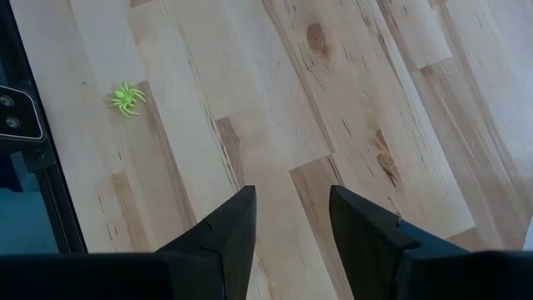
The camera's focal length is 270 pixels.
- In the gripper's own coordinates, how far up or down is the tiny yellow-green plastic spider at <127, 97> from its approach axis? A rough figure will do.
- 16 mm up.
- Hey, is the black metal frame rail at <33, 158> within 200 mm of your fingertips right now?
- No.
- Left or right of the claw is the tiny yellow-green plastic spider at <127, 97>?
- Left.
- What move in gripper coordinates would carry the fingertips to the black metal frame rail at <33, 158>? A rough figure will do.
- 217 mm left, 32 mm down, 116 mm forward.
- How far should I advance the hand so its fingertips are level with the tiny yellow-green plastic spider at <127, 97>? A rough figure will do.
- 143 mm.
